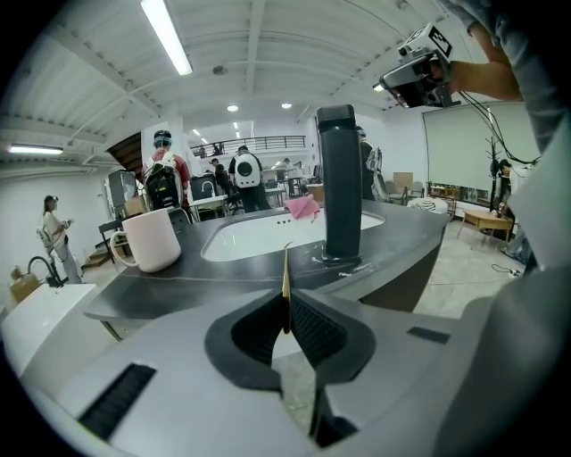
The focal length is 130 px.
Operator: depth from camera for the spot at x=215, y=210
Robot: Approx. 234.2 cm.
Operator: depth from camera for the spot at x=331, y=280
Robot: Approx. 12.6 cm.
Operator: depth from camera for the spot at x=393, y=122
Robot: Approx. 254.5 cm.
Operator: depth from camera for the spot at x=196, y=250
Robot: Approx. 24.7 cm.
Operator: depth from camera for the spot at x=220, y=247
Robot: Approx. 28.3 cm.
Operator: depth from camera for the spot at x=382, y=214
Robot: Approx. 32.3 cm.
